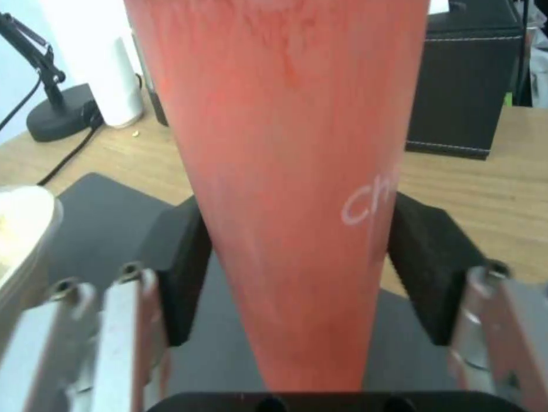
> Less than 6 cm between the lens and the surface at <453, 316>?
no
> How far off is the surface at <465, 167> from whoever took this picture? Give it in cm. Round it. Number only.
27
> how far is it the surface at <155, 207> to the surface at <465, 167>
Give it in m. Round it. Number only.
0.31
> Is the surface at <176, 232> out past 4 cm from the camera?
yes
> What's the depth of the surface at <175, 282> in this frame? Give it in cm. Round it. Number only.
8
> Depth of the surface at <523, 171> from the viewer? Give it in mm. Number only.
254
